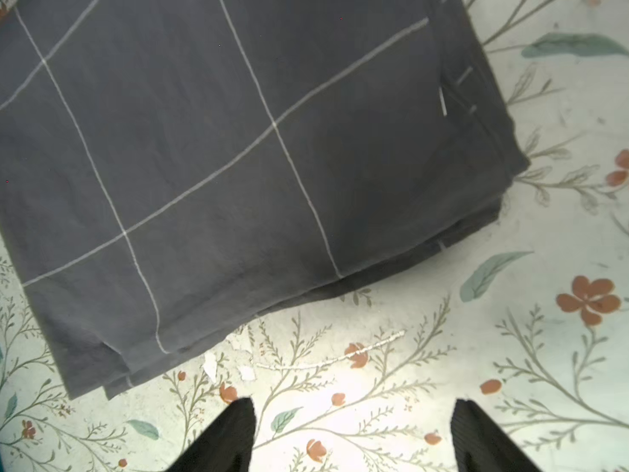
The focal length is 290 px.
### Does the dark checked pillowcase lie on the left-hand or right-hand side of the gripper?
left

### how far till the fingertips are even with the dark checked pillowcase
0.061m

